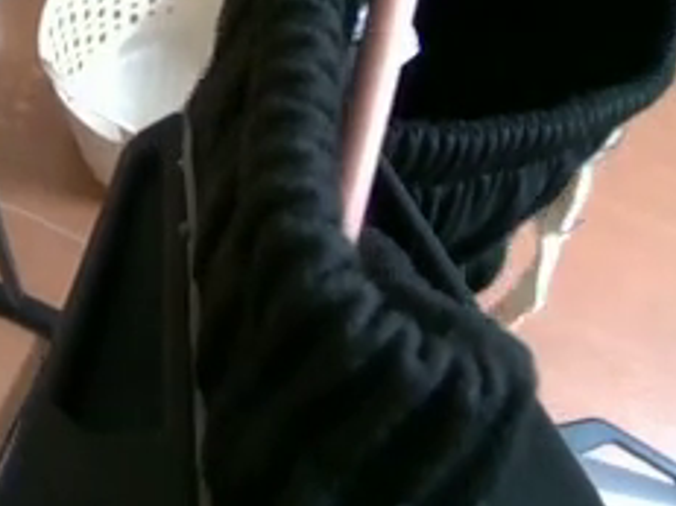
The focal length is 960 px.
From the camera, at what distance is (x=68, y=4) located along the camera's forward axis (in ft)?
4.152

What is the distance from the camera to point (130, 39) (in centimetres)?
142.8

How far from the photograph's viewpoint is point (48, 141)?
144.5 centimetres

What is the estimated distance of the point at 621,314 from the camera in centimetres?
153.5

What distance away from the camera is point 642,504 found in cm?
114.0

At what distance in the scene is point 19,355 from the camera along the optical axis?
1.324 metres

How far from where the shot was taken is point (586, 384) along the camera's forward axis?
1481 millimetres

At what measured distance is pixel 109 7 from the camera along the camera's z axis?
1.365 meters
